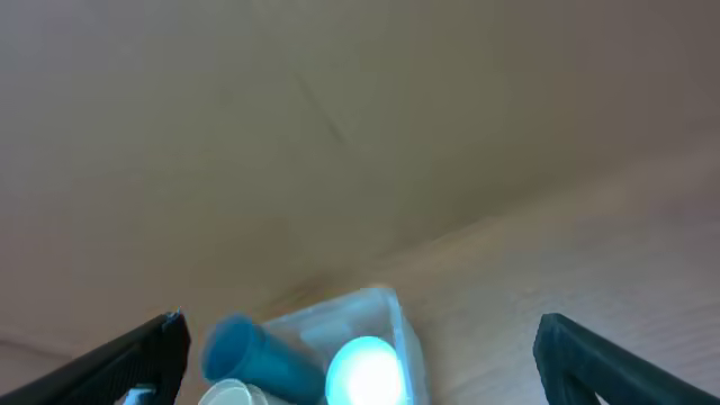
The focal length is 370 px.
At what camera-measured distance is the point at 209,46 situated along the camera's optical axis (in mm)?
419

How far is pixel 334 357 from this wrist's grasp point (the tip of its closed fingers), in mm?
508

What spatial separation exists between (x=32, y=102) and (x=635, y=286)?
2.607ft

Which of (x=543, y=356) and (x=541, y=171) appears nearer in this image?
(x=543, y=356)

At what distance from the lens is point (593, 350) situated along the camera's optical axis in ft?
0.238

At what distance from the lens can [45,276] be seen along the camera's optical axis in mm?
653

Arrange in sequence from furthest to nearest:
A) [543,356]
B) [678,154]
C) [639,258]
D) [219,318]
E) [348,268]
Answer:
[219,318] > [348,268] > [678,154] > [639,258] > [543,356]

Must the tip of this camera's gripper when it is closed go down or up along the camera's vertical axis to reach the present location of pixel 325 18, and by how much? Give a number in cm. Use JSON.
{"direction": "up", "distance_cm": 24.1}

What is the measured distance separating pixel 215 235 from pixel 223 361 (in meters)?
0.226

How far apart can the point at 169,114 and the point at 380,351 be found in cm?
43.8

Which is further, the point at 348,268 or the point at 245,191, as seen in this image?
the point at 348,268

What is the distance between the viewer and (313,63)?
445mm

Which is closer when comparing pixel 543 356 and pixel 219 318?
pixel 543 356

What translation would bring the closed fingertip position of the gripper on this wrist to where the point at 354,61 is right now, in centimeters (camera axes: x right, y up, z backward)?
(-0.2, 20.7, -35.4)

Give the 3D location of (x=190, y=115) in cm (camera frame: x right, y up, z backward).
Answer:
(-21.6, 11.2, -47.3)

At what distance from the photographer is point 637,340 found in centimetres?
43.9

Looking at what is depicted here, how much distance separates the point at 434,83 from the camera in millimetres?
485

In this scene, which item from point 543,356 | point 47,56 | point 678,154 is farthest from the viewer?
point 678,154

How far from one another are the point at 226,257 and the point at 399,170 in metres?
0.361

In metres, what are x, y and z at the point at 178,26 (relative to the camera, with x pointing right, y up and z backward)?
(-0.198, 0.194, -0.402)

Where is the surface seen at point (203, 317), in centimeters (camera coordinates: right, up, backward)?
(-34.6, -26.3, -81.9)

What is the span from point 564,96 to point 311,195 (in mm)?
409

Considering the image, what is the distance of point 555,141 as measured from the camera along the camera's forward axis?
0.586 m

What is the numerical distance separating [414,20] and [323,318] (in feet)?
1.432

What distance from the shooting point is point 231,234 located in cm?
64.1

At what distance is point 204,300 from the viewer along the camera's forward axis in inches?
30.46

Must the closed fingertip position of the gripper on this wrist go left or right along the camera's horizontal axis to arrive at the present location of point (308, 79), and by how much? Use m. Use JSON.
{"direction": "left", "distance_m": 0.060}
